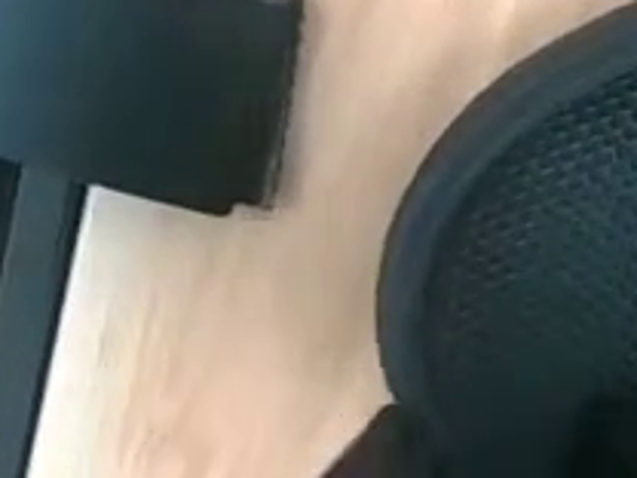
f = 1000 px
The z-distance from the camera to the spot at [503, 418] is 9.8 centimeters.
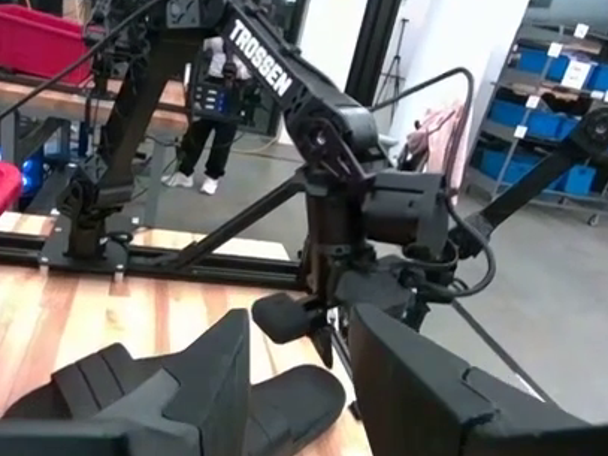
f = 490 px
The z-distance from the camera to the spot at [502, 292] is 346.4 centimeters.
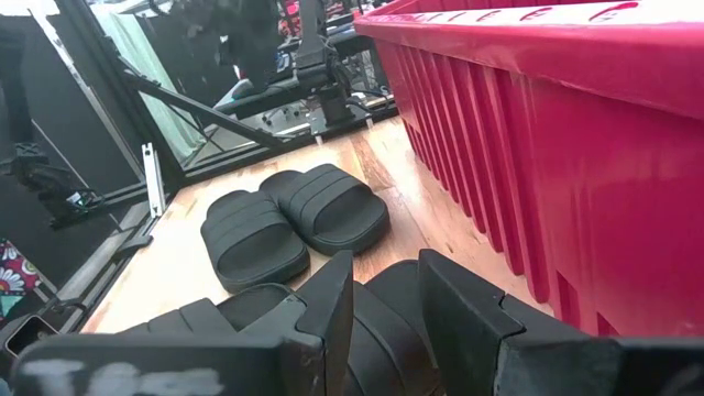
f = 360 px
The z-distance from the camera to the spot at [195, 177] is 74.6 centimeters.
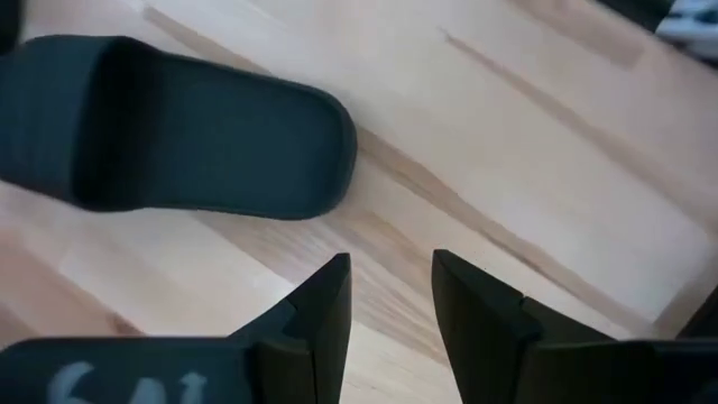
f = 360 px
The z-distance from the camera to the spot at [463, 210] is 21.7 centimeters.
